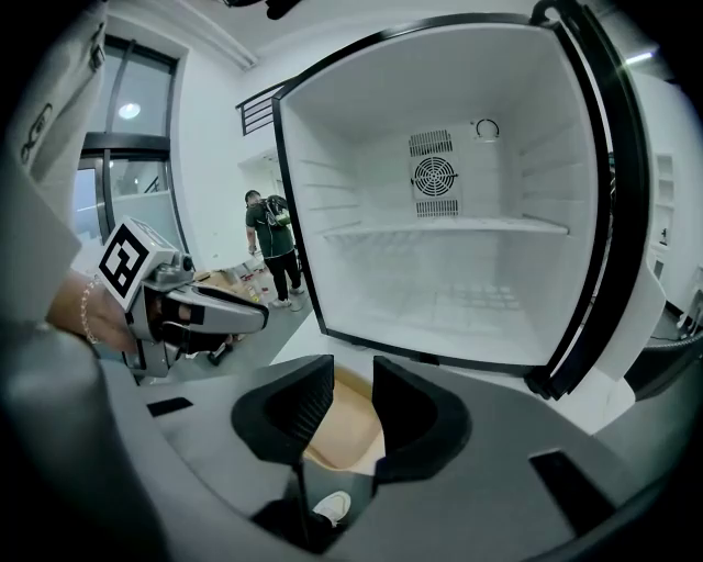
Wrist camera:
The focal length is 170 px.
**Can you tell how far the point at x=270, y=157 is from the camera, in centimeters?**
It's 265.6 cm away.

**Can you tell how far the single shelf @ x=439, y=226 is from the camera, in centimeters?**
It's 18.9 cm away.

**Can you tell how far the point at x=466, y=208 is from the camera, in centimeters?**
It's 28.9 cm away.

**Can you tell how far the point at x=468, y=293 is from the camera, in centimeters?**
It's 32.1 cm away.

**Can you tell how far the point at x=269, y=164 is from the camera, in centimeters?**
It's 307.3 cm away.

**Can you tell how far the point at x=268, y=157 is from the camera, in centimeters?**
It's 262.4 cm away.

